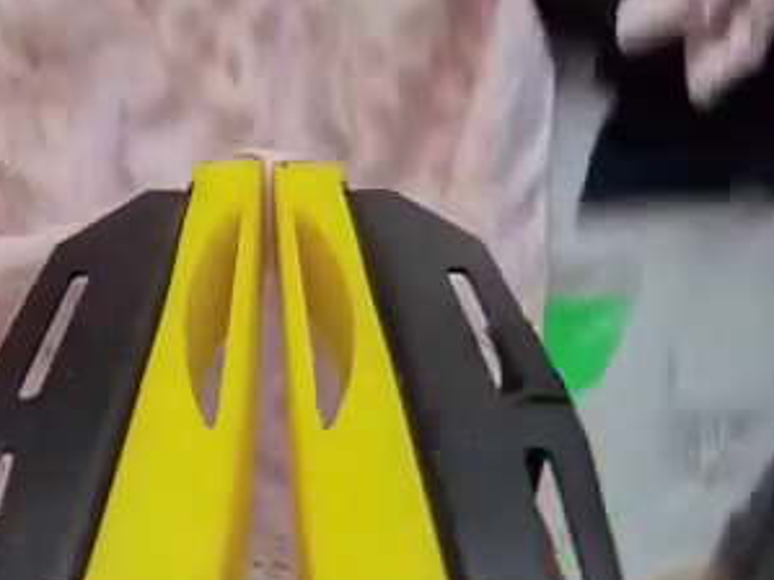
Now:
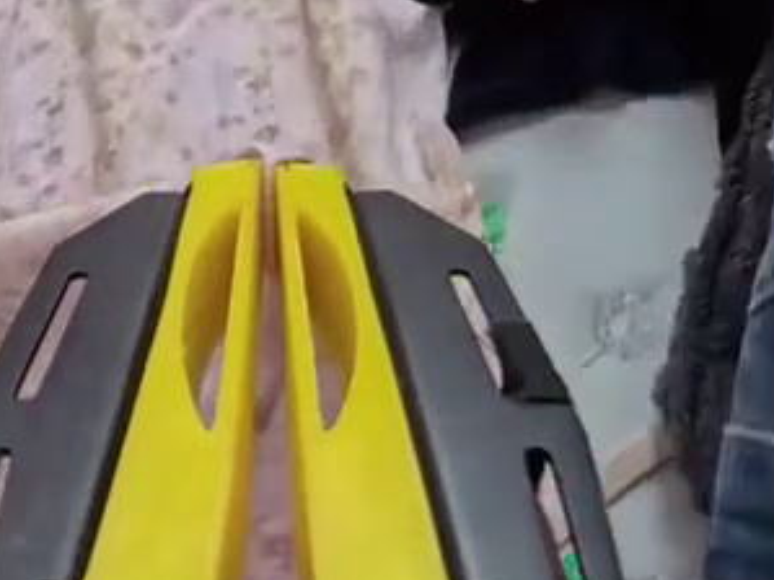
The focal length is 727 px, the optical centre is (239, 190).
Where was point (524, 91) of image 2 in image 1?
[665, 174]
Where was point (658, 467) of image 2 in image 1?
out of view
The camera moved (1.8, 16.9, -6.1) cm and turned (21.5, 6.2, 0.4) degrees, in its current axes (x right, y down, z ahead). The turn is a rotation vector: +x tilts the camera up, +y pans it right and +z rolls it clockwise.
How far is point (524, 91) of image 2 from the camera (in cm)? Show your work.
Same point in image 1: (665, 174)
Lens distortion: too large to triangulate
Depth by eye ≈ 38.4 cm
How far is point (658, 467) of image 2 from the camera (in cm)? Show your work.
Same point in image 1: out of view, so can't triangulate
Depth by eye ≈ 28.9 cm
